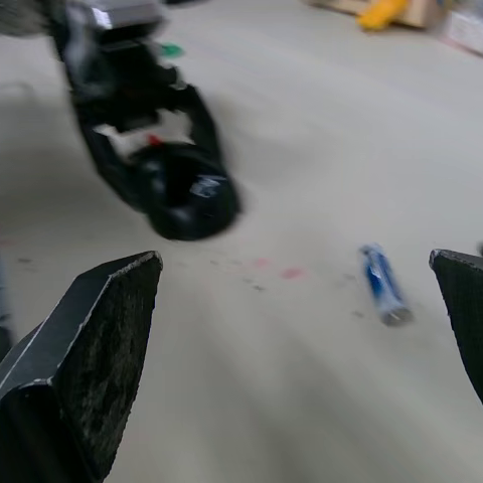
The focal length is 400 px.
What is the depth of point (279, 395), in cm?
16.4
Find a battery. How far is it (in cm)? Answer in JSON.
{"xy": [381, 285], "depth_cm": 20.0}
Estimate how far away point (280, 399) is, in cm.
16.3
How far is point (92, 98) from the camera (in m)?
0.244
